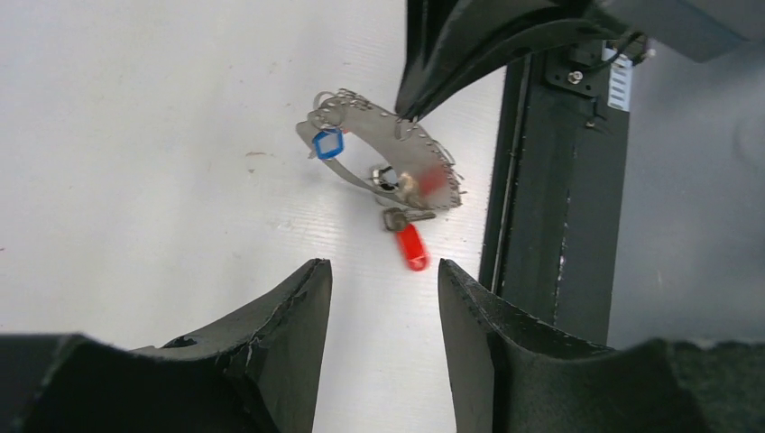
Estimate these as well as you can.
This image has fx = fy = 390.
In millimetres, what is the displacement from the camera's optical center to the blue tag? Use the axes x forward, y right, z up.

[269, -41, 55]

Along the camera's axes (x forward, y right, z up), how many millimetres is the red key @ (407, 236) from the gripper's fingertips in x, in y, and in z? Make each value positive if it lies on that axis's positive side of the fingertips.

[224, 20, 2]

